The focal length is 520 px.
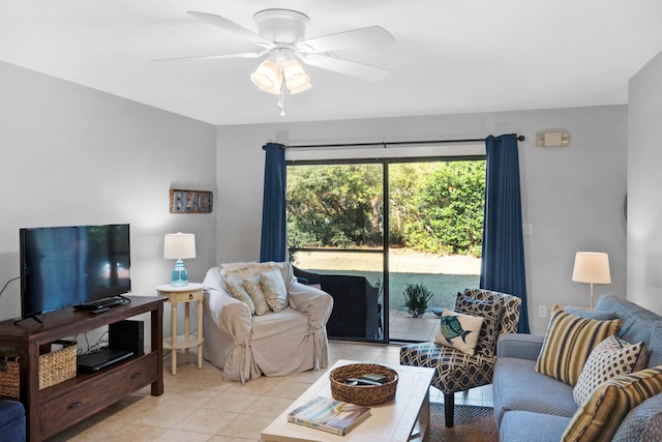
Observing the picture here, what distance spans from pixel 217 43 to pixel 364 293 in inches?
128

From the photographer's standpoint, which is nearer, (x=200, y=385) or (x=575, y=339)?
(x=575, y=339)

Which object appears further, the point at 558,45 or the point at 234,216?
the point at 234,216

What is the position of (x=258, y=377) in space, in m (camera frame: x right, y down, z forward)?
(-0.61, 1.31, 4.36)

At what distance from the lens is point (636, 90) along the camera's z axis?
3729 millimetres

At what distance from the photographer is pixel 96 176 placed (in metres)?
4.20

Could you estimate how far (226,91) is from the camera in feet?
14.2

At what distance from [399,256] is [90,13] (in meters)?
3.77

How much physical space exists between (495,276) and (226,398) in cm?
273

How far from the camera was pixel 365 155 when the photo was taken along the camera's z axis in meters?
5.52

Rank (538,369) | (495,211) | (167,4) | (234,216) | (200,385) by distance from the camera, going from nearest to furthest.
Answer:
(167,4), (538,369), (200,385), (495,211), (234,216)

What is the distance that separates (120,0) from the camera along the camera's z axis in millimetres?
2445

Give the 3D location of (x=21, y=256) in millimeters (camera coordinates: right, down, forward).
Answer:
(-1803, 205, 3027)

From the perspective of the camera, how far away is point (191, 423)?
3.45 m

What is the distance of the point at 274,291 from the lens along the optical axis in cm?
479

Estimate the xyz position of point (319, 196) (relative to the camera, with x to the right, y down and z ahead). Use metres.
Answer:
(-0.13, -0.28, 5.78)

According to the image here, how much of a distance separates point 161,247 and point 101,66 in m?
1.98

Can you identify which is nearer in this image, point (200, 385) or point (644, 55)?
point (644, 55)

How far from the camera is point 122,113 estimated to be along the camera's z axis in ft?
14.7

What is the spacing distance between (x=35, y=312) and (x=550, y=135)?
4.50 metres

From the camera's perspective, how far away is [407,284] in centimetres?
552

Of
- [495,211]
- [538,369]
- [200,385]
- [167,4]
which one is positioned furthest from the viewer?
[495,211]

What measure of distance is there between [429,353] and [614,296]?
123 cm
